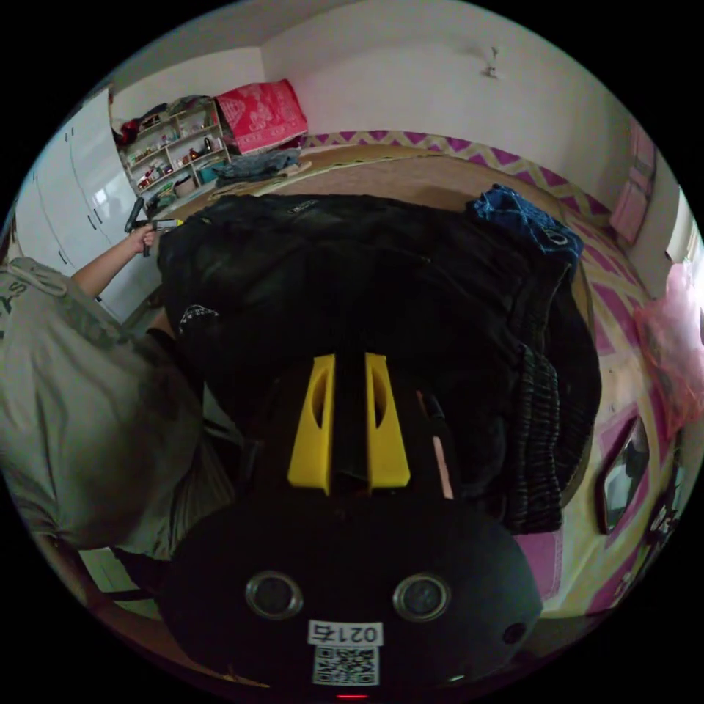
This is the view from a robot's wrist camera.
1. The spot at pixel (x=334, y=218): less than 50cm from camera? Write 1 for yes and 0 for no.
1
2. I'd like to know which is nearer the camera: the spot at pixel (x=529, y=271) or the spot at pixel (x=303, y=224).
the spot at pixel (x=529, y=271)
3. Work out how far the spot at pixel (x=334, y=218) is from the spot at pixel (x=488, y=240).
approximately 31.5cm
